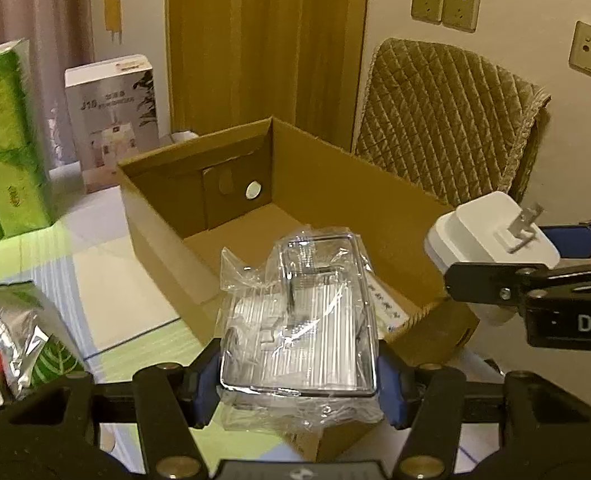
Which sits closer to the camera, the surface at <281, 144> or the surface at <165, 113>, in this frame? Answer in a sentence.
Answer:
Looking at the surface at <281, 144> and the surface at <165, 113>, the camera sits closer to the surface at <281, 144>.
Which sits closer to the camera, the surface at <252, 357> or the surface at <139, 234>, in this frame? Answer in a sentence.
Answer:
Looking at the surface at <252, 357> and the surface at <139, 234>, the camera sits closer to the surface at <252, 357>.
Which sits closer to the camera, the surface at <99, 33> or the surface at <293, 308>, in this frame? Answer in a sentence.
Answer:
Looking at the surface at <99, 33> and the surface at <293, 308>, the camera sits closer to the surface at <293, 308>.
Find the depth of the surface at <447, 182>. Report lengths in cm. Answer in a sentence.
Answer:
From the lens, the surface at <447, 182> is about 79.8 cm away.
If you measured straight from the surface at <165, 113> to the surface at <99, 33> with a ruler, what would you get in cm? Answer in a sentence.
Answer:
Taking depth into account, the surface at <165, 113> and the surface at <99, 33> are 60.4 cm apart.
